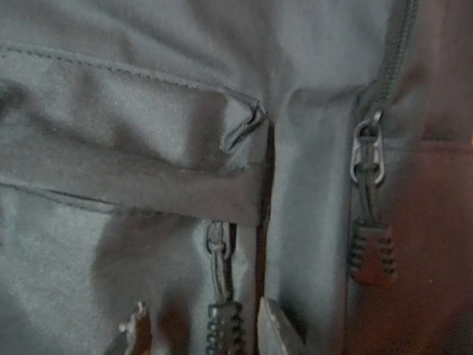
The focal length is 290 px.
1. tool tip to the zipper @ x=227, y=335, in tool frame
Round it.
Right 1 cm, then down 1 cm, then back 0 cm
